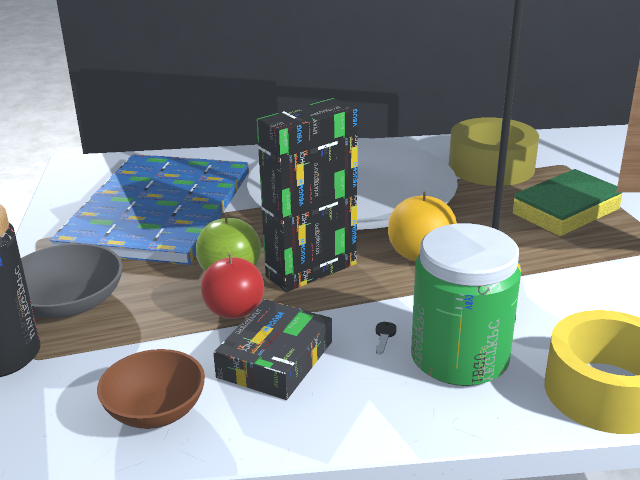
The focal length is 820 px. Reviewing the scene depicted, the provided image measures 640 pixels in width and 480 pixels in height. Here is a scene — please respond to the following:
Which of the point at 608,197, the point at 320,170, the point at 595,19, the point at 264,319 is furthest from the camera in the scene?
the point at 595,19

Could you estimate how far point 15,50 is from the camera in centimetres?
371.7

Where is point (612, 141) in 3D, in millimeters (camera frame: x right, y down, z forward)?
(412, -139, 1155)

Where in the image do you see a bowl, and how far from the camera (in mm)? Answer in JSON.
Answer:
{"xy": [151, 388], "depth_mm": 702}

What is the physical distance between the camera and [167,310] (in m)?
0.810

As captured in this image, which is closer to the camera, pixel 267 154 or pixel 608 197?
pixel 267 154

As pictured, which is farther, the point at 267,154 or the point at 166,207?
the point at 166,207

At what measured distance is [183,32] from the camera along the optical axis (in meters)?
1.332

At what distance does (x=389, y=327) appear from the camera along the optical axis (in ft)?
2.538

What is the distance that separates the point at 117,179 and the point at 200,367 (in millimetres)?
427

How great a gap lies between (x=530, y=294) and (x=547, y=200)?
0.530ft

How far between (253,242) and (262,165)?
86 mm

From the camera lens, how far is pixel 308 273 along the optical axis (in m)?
0.841

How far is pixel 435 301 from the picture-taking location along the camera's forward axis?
0.668 meters

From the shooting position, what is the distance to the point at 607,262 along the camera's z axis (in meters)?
0.875

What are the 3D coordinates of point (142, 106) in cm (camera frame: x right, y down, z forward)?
(-30.1, -22.6, 138.7)

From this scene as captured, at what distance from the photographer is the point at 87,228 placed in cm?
92.7

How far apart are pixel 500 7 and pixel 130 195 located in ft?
2.383

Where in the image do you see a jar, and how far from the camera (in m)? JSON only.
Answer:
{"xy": [465, 303], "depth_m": 0.656}
